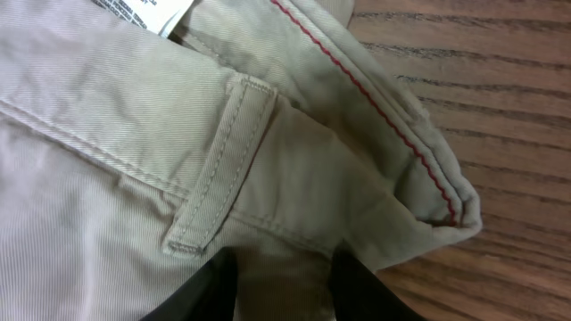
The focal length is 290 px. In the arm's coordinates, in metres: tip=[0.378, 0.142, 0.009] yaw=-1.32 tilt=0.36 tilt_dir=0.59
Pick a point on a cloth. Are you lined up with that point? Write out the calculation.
Cloth: at (241, 139)
Where the gripper would land: (283, 260)
Offset right in the image ≈ -0.014 m
Offset up in the image ≈ 0.042 m
Image right, in the arm's axes = (cos(yaw), sin(yaw)) = (cos(-1.32), sin(-1.32)) = (0.248, -0.969)
Image up, in the arm's axes = (-sin(yaw), cos(yaw)) = (0.969, 0.248)
Move = offset right · image right + offset up · image up = -0.014 · (0.248, -0.969) + 0.042 · (0.969, 0.248) = (0.037, 0.024) m
New position = tip + move = (0.378, 0.142) + (0.037, 0.024) = (0.415, 0.166) m
Length of the move = √(0.037² + 0.024²) = 0.044 m
Lined up (within 0.02 m)? 0.044 ≥ 0.02, so no
